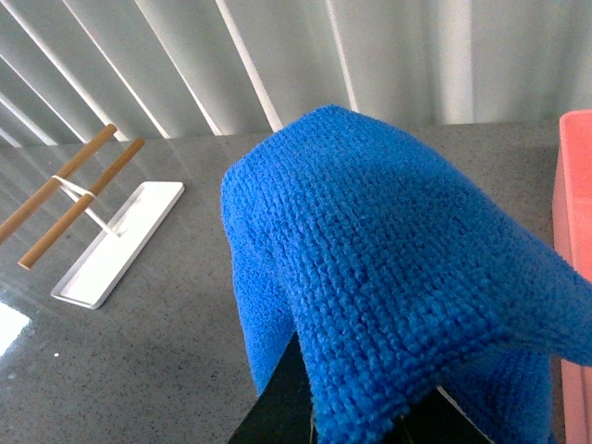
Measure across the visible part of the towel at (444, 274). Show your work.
Real size ≈ 8.4 cm
Endpoints: (233, 274), (578, 274)
Apparent size = 578 - 233 = 345 px
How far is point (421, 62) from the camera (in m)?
0.526
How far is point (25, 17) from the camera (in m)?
0.673
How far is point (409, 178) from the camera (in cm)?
8.0
